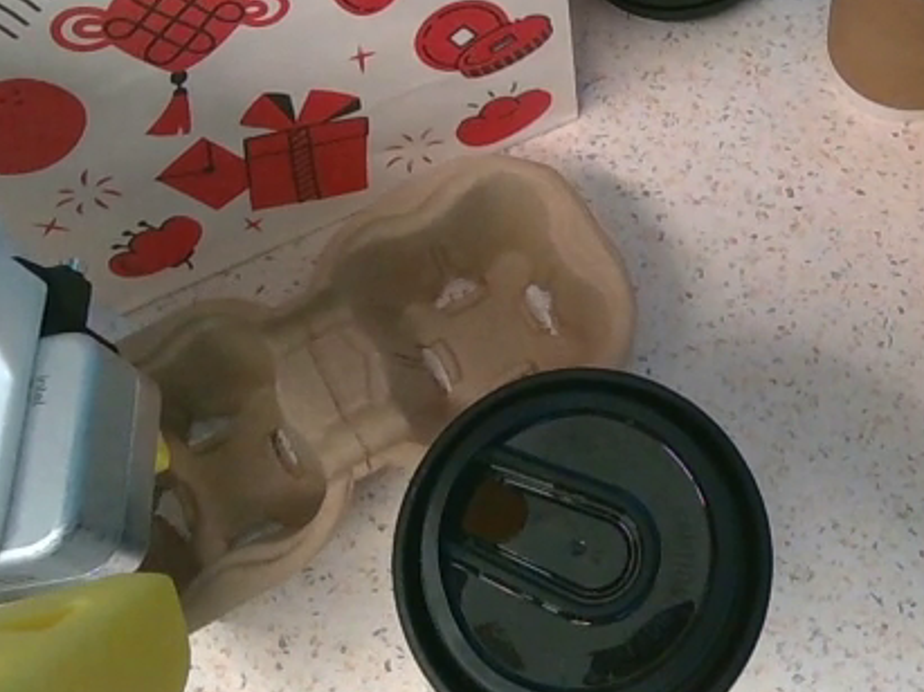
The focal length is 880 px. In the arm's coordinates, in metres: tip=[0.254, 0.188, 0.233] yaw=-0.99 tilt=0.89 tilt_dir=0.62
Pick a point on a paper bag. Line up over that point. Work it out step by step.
Paper bag: at (329, 16)
Spot straight below the gripper: (616, 653)
Error right in the picture: about -0.086 m
Error up in the picture: about 0.188 m
Picture right, in the arm's axes = (cos(yaw), sin(yaw)) = (cos(-0.99), sin(-0.99)) = (0.549, -0.836)
Picture up, in the arm's axes = (-sin(yaw), cos(yaw)) = (0.836, 0.549)
Move = error right * picture right + error up * picture up = -0.086 * (0.549, -0.836) + 0.188 * (0.836, 0.549) = (0.110, 0.175) m
New position = tip + move = (0.254, 0.188) + (0.110, 0.175) = (0.364, 0.363) m
Distance to move = sqrt(0.110^2 + 0.175^2) = 0.207 m
Lined up to begin with (within 0.02 m)? 0.207 >= 0.02, so no
